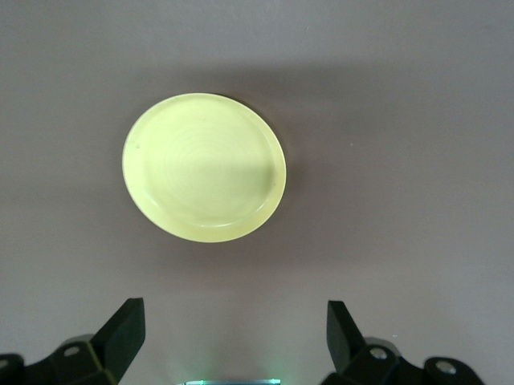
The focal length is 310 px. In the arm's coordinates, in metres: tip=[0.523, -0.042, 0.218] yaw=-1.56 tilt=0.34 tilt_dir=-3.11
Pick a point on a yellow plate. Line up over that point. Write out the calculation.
Yellow plate: pixel (204, 164)
Going straight down, the gripper lands at: (246, 160)
Error right in the picture ≈ -0.050 m
Error up in the picture ≈ -0.003 m
Picture right, in the arm's axes = (cos(yaw), sin(yaw)) = (cos(-1.56), sin(-1.56)) = (0.011, -1.000)
Picture up, in the arm's axes = (-sin(yaw), cos(yaw)) = (1.000, 0.011)
Move = error right · picture right + error up · picture up = -0.050 · (0.011, -1.000) + (-0.003) · (1.000, 0.011) = (-0.004, 0.050) m
Target = tip + move = (0.523, -0.042) + (-0.004, 0.050) = (0.519, 0.008) m
Distance to move = √((-0.004)² + 0.050²) = 0.050 m
Already lined up (within 0.02 m)? 0.050 ≥ 0.02, so no
